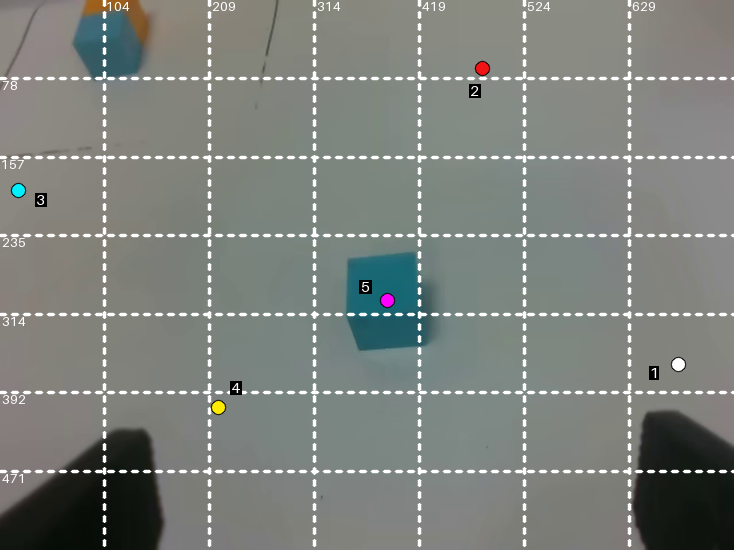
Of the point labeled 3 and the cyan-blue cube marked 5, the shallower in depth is the cyan-blue cube marked 5.
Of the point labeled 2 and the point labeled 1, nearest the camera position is the point labeled 1.
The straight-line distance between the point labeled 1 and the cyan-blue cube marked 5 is 6.4 inches.
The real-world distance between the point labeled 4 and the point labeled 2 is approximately 13.0 inches.
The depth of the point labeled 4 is 16.1 inches.
